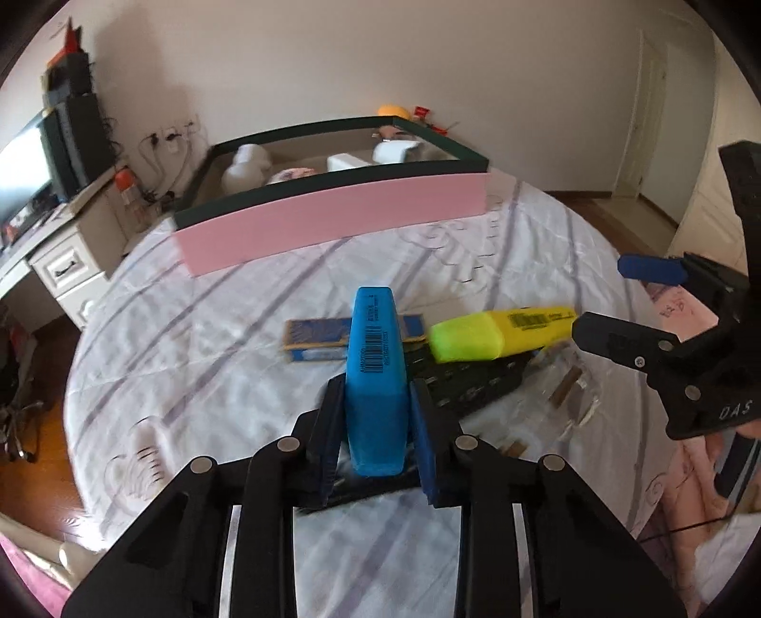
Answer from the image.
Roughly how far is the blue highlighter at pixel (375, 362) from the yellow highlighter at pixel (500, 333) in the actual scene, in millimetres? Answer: 62
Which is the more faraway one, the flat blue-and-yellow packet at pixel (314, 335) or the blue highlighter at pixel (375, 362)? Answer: flat blue-and-yellow packet
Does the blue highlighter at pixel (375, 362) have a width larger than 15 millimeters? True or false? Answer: True.
